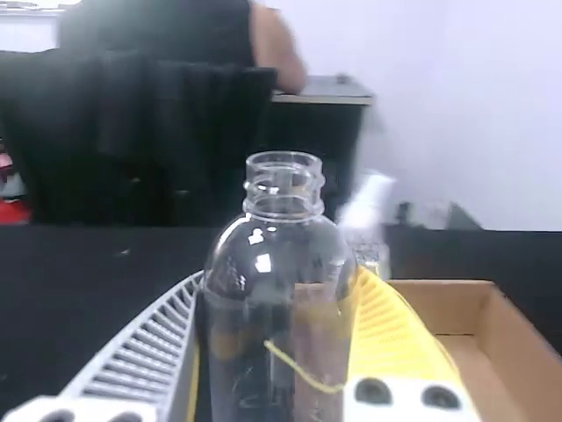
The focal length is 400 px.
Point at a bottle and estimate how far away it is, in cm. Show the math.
Location: (282, 268)
Edges: (203, 286), (351, 286)
Apparent size = 351 − 203 = 148 px
Physical size ≈ 3.9 cm
Depth = focal length × physical size / apparent size = 400 × 3.9 / 148 = 10.5 cm
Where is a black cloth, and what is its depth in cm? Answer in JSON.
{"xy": [75, 283], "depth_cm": 37.1}
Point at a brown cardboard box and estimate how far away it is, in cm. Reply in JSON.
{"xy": [510, 368], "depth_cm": 28.2}
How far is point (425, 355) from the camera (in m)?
0.088
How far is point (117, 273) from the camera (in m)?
0.385
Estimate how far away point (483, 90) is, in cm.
120.4
